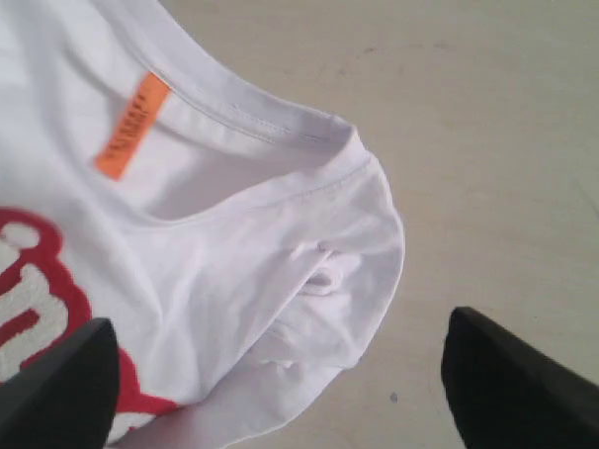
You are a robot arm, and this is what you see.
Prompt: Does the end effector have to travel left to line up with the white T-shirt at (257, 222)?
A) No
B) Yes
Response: B

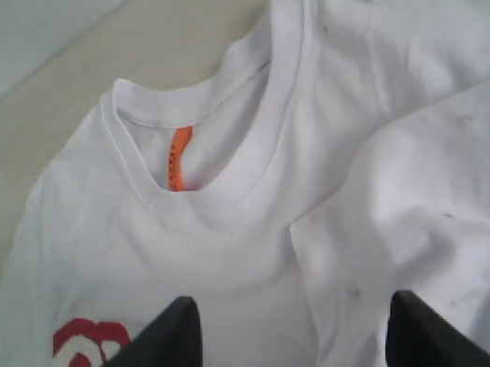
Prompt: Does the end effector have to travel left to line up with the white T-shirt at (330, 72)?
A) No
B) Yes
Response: A

